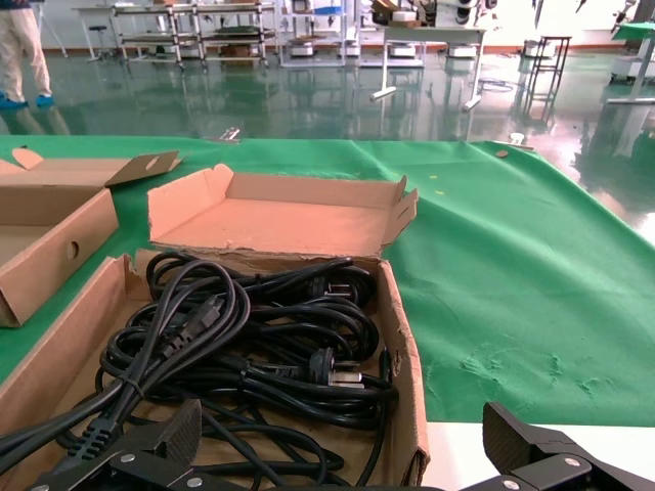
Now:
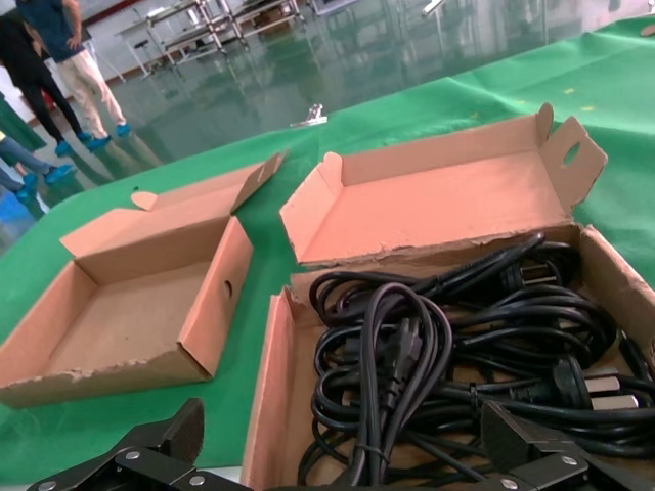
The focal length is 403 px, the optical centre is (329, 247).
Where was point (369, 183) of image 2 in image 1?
[249, 201]
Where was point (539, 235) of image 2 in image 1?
[347, 259]
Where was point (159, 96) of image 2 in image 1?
[99, 83]
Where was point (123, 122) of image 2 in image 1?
[48, 94]
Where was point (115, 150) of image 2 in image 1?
[27, 118]
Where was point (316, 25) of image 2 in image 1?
[278, 74]
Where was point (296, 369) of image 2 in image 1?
[108, 332]
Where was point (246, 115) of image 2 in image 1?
[182, 129]
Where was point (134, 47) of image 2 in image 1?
[89, 28]
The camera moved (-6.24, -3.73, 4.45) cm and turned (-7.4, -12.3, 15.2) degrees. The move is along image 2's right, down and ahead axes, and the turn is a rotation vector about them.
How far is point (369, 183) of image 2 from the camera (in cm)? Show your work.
Same point in image 1: (249, 201)
Lens distortion: small
Without the rotation = (249, 201) rotated by (7.4, 12.3, -15.2) degrees = (319, 161)
Parallax in x = 319 - 369 = -50 px
Pixels from centre = 319 - 329 = -10 px
Depth = (focal length × move right - pixels from centre × move ahead) / parallax = (403 × (-6.24) - (-10) × 4.45) / (-50) = (-2514.72 - (-44.5)) / (-50) = -2470.22 / (-50) = 49.4 cm
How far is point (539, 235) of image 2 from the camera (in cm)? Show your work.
Same point in image 1: (347, 259)
Lens distortion: small
Without the rotation = (347, 259) rotated by (7.4, 12.3, -15.2) degrees = (431, 190)
Parallax in x = 431 - 539 = -108 px
Pixels from centre = 431 - 329 = 102 px
Depth = (focal length × move right - pixels from centre × move ahead) / parallax = (403 × (-6.24) - 102 × 4.45) / (-108) = (-2514.72 - 453.9) / (-108) = -2968.62 / (-108) = 27.5 cm
